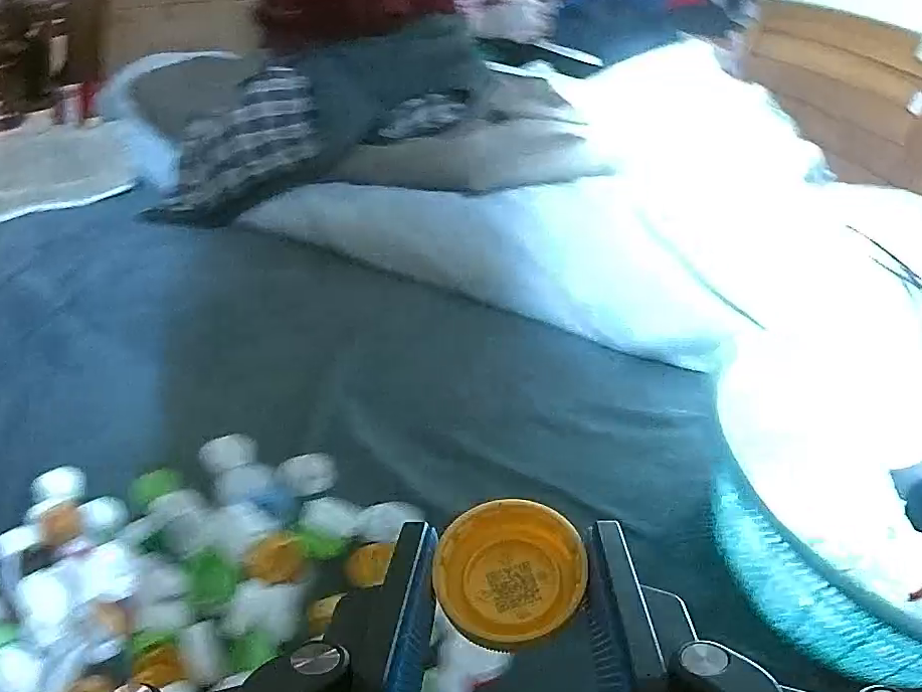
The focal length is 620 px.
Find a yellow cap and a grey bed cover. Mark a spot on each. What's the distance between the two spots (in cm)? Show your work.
Yellow cap: at (510, 572), depth ≈ 11.5 cm
Grey bed cover: at (101, 349), depth ≈ 45.9 cm
Offset across the image ≈ 36.1 cm
Depth offset = 45.9 - 11.5 = 34.4 cm
Total distance = √(offset across the image² + depth offset²) = √(36.1² + 34.4²) = 49.9 cm
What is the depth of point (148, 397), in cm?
42.8
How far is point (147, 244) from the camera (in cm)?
63.5
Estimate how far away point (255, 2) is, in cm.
128.1
